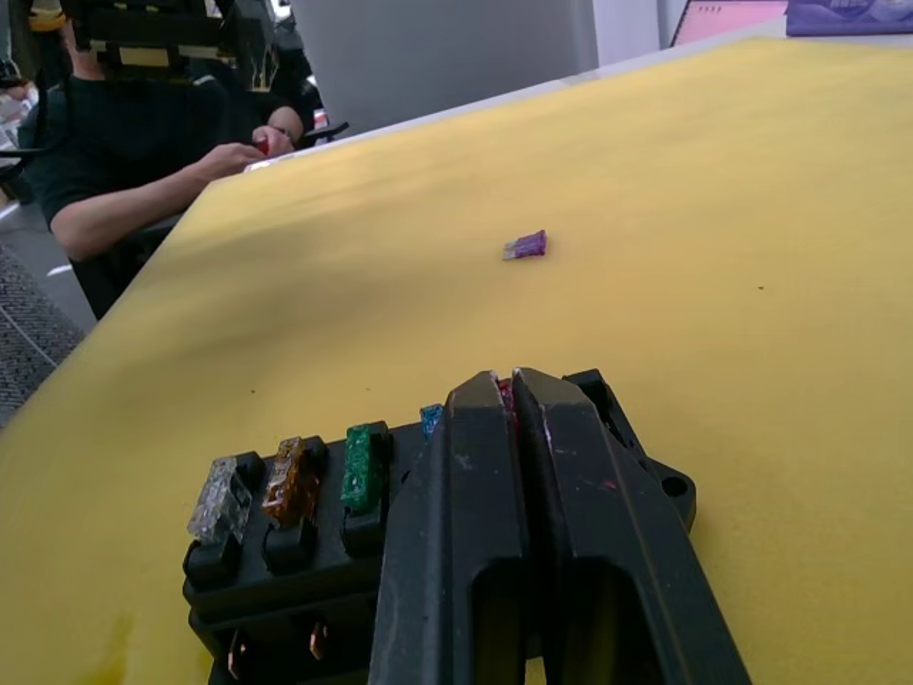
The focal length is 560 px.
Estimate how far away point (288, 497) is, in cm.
11.7
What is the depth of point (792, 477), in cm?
11.5
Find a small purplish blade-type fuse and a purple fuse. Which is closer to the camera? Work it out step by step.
Small purplish blade-type fuse: at (223, 505), depth ≈ 11.7 cm
Purple fuse: at (528, 246), depth ≈ 23.1 cm
Comparison: 11.7 < 23.1
Closer to the camera: small purplish blade-type fuse
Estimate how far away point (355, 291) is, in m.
0.236
